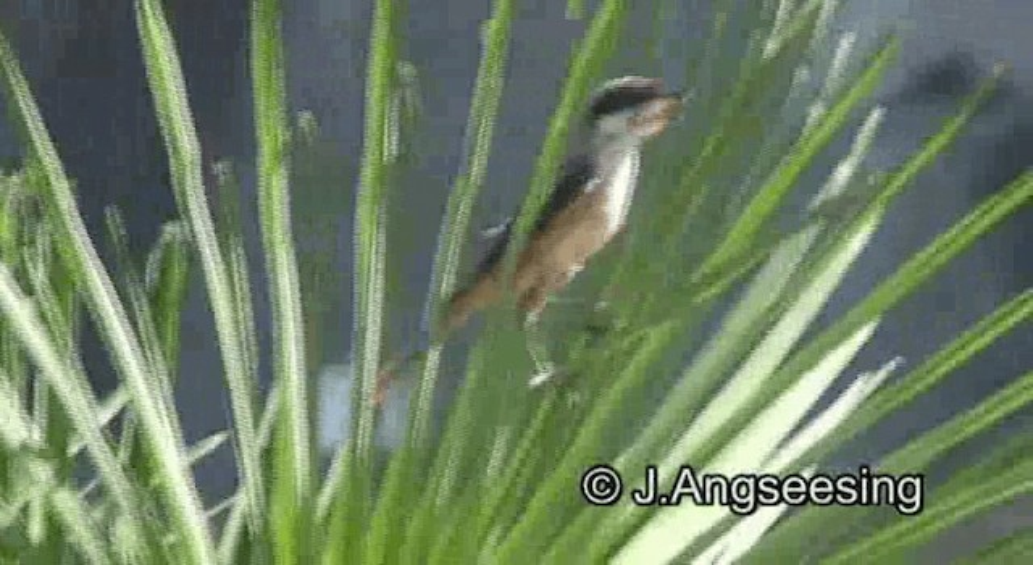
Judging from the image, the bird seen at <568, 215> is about 22 cm long.
